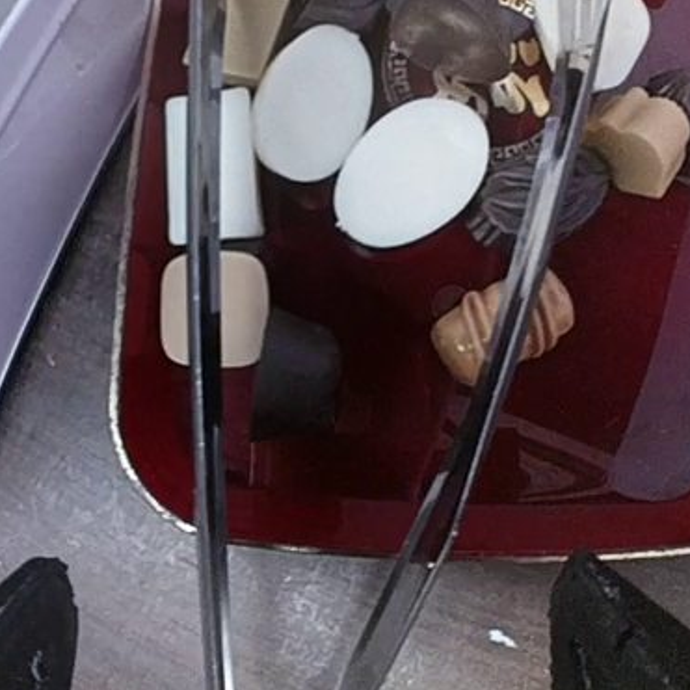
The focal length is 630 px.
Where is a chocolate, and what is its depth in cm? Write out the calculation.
Position in the image: (413, 170)
Endpoints: (355, 238), (469, 108)
Size in the image = √((469 - 355)² + (238 - 108)²) = 173 px
Actual size ≈ 4.0 cm
Depth = focal length × actual size / size in the image = 630 × 4.0 / 173 = 14.6 cm
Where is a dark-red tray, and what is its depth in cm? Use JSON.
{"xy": [532, 525], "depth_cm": 13.5}
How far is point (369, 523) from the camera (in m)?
0.139
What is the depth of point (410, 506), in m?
0.144
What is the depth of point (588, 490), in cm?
14.2
